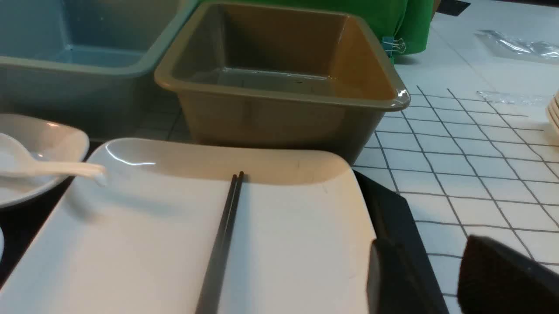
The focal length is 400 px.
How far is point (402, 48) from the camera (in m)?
0.663
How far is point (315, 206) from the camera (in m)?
0.352
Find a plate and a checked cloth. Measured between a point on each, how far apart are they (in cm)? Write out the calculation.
Plate: pixel (153, 244), depth ~ 29.7 cm
Checked cloth: pixel (480, 175), depth ~ 43.1 cm
Gap in the image plane ~ 31.3 cm
Depth gap = 43.1 - 29.7 = 13.4 cm
Distance = sqrt(gap in the image plane**2 + depth gap**2) = sqrt(31.3**2 + 13.4**2) = 34.0 cm
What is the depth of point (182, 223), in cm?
31.9
